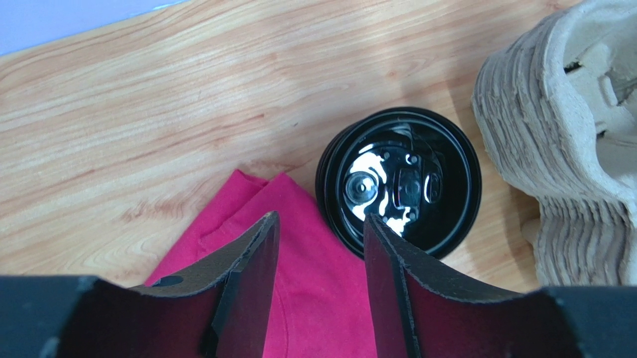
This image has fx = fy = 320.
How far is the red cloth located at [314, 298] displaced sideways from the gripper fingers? left: 0.2 inches
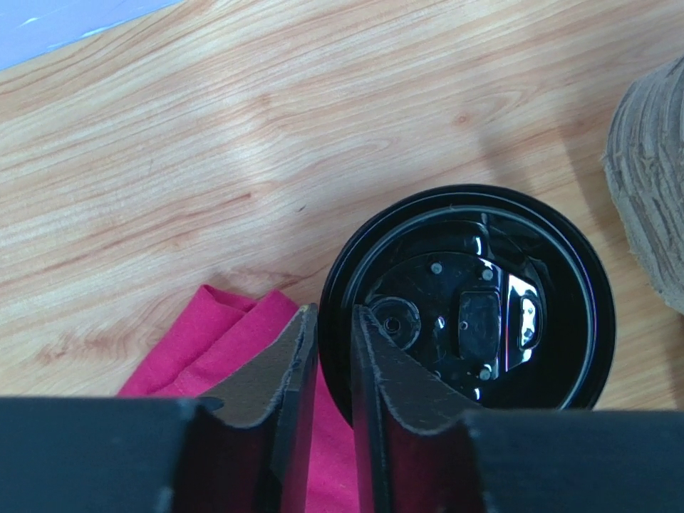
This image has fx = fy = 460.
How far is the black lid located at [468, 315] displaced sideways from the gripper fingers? right: 1.6 inches
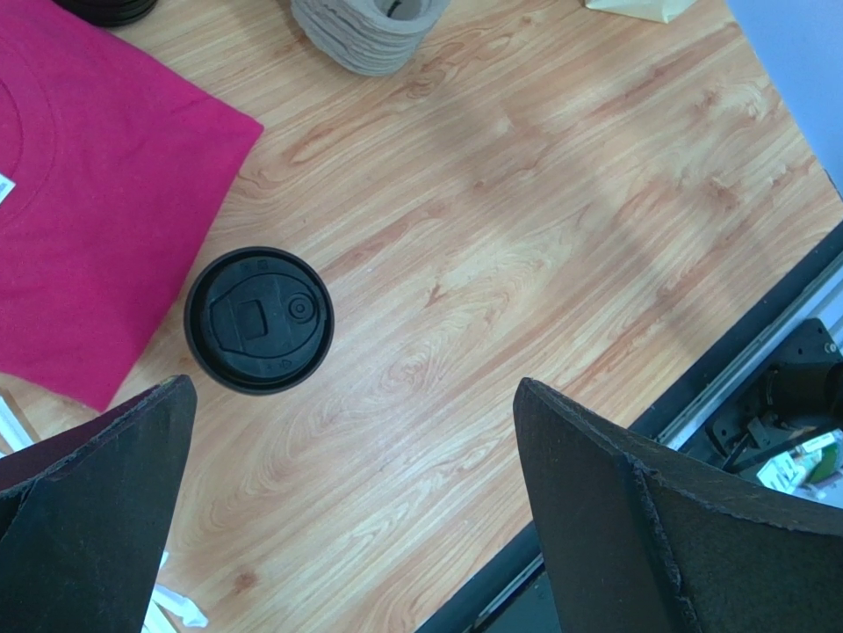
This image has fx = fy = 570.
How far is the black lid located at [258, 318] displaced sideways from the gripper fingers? left: 2.2 inches
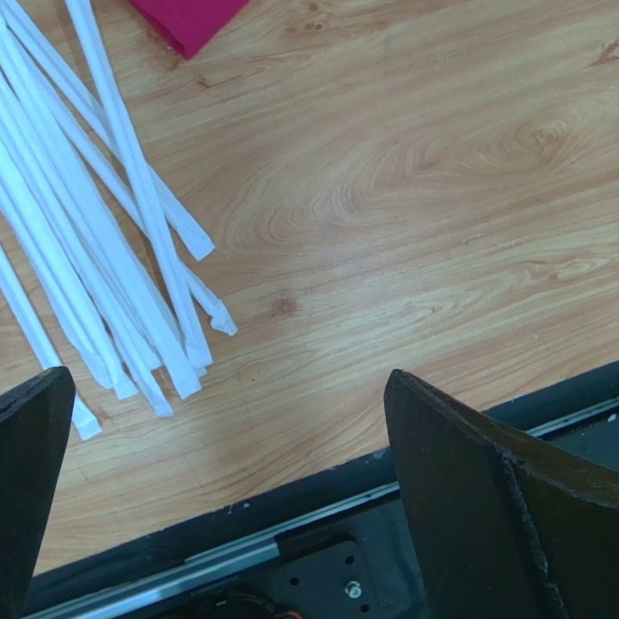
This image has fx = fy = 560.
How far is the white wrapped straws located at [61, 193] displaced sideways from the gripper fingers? left: 3.8 inches
